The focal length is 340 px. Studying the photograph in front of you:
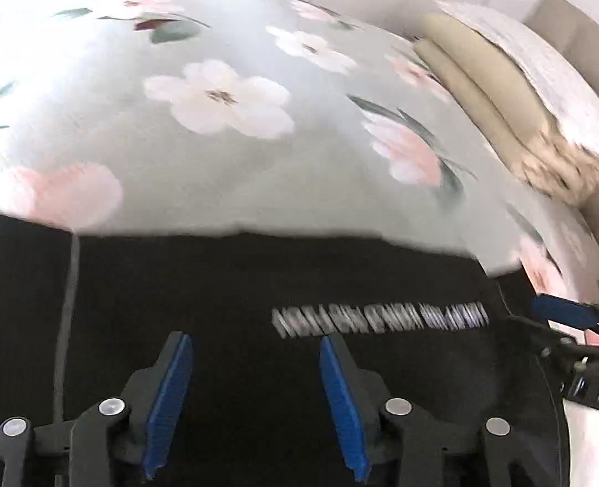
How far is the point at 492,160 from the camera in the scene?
26.38 inches

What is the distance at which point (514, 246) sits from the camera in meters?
0.502

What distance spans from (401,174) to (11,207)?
0.462m

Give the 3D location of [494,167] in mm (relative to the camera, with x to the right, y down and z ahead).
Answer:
(437, -166, 656)

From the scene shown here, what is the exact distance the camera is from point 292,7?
0.769 meters

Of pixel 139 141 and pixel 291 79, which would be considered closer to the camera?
pixel 139 141

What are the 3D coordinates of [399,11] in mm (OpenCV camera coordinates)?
(569, -1210, 1452)

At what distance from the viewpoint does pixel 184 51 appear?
0.436 metres

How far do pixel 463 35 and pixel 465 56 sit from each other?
0.079 m

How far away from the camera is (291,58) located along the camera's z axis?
1.794ft

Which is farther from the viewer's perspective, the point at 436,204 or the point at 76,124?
the point at 436,204

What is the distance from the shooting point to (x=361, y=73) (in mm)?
636

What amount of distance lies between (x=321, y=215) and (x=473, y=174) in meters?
0.395

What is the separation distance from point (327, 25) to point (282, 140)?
1.933 ft

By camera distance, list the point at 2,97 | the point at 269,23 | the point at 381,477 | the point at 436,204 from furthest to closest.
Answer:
1. the point at 269,23
2. the point at 436,204
3. the point at 2,97
4. the point at 381,477

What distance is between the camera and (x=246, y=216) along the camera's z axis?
1.044 ft

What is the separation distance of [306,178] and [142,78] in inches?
9.56

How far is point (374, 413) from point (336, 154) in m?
0.386

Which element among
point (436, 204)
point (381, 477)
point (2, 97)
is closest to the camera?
point (381, 477)

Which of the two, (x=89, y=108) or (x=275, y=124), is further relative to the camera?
(x=275, y=124)

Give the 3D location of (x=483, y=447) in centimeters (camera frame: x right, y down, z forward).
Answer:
(4.4, 4.6, 6.0)

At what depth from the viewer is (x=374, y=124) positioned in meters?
0.516

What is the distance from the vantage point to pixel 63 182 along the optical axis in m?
0.243
